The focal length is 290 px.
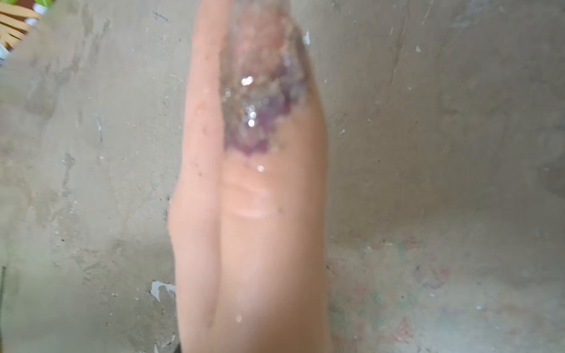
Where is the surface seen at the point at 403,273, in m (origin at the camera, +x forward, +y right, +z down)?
(0.162, 0.063, 0.049)

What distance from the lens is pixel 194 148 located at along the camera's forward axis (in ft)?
0.240

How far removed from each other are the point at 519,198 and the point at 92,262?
0.375m

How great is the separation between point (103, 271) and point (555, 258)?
1.174 ft

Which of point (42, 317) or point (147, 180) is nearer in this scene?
point (147, 180)

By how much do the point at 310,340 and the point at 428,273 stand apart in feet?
0.379

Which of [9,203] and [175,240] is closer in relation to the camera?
[175,240]

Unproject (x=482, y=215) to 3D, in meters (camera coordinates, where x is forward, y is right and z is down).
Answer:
(0.150, 0.093, 0.018)

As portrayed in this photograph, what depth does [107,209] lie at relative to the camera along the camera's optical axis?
0.297 m

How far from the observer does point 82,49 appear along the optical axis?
35.6 cm

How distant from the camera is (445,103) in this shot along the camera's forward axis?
0.162 metres

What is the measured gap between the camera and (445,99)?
16.2cm

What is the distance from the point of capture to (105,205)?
30.0 cm

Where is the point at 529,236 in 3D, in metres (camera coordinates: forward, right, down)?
(0.142, 0.107, 0.025)

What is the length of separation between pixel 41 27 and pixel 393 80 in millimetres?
560

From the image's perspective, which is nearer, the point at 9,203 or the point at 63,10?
the point at 63,10

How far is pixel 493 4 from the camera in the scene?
157mm

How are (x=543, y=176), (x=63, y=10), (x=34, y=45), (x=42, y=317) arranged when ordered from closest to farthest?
(x=543, y=176) → (x=42, y=317) → (x=63, y=10) → (x=34, y=45)

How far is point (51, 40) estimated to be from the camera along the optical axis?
1.334 ft

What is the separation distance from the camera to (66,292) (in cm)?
32.7

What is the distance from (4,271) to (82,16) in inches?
17.02

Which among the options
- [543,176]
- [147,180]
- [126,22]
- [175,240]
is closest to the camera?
[175,240]

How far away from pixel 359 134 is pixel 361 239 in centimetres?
5.7
